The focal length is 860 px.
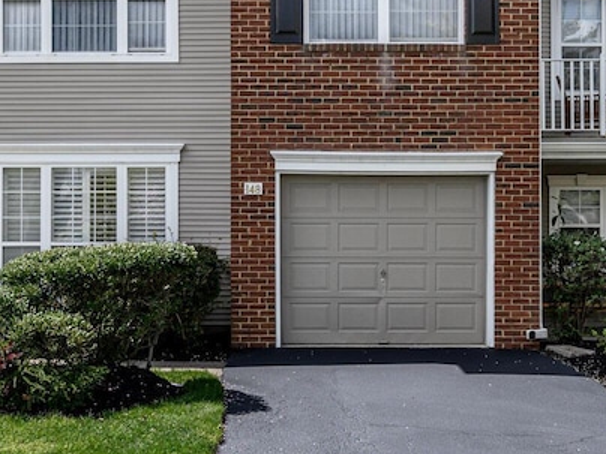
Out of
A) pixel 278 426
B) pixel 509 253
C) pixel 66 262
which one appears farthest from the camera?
pixel 509 253

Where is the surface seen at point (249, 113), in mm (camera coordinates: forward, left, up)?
(10893, 656, 1451)

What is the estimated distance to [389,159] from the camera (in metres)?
10.8

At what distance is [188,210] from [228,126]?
48.7 inches

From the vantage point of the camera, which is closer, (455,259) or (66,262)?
(66,262)

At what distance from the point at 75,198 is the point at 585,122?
23.7ft

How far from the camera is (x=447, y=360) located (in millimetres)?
10257

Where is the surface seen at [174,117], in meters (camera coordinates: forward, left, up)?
(11.60, 1.69, 1.48)

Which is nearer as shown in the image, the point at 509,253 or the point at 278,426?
the point at 278,426

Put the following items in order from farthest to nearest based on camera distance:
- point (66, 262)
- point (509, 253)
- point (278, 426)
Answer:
point (509, 253) → point (66, 262) → point (278, 426)

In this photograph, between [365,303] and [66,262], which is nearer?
[66,262]

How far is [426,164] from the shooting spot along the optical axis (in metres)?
10.7

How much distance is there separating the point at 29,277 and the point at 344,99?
4.24 m

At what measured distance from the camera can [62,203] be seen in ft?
38.8

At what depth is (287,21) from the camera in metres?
10.7

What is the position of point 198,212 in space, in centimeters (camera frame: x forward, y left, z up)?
(1165, 136, 22)

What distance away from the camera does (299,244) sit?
11.2 metres

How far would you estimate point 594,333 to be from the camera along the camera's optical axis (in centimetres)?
1218

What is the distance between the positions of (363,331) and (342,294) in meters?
0.55

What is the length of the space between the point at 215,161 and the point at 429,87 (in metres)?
3.04

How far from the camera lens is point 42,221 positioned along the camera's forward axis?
11.8 m

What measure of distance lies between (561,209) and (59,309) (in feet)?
25.6

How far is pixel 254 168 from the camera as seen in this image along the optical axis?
36.0ft
